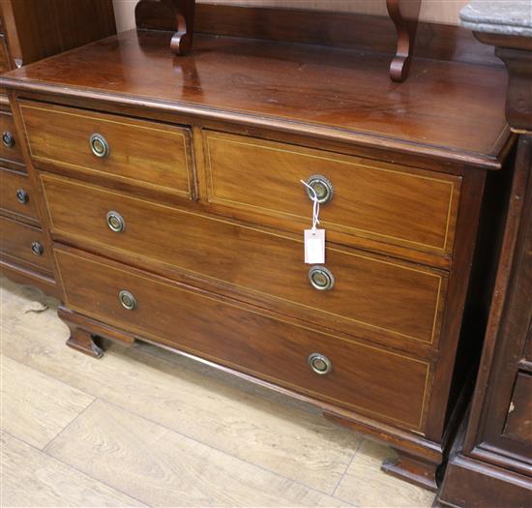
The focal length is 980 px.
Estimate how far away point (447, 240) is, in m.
1.456
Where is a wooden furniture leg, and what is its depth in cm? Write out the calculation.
Pixel: (406, 451)
Endpoints: (325, 410), (435, 474)
Size in the image = √((435 − 325)² + (474 − 410)²) = 127 px
True size ≈ 22.4 cm
Depth = focal length × true size / size in the image = 980 × 22.4 / 127 = 172.9 cm
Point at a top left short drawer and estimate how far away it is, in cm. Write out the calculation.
Pixel: (109, 148)
Endpoints: (24, 125), (192, 167)
Size in the image = √((192 − 24)² + (167 − 125)²) = 173 px
True size ≈ 30.2 cm
Depth = focal length × true size / size in the image = 980 × 30.2 / 173 = 171.1 cm
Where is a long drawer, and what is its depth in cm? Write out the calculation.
Pixel: (256, 262)
Endpoints: (47, 201), (439, 317)
Size in the image = √((439 − 47)² + (317 − 201)²) = 409 px
True size ≈ 69.4 cm
Depth = focal length × true size / size in the image = 980 × 69.4 / 409 = 166.3 cm
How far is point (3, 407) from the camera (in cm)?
194.4
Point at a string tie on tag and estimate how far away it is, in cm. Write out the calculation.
Pixel: (313, 205)
Endpoints: (304, 180), (314, 232)
Size in the image = √((314 − 304)² + (232 − 180)²) = 53 px
True size ≈ 8.4 cm
Depth = focal length × true size / size in the image = 980 × 8.4 / 53 = 155.3 cm
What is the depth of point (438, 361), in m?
1.573
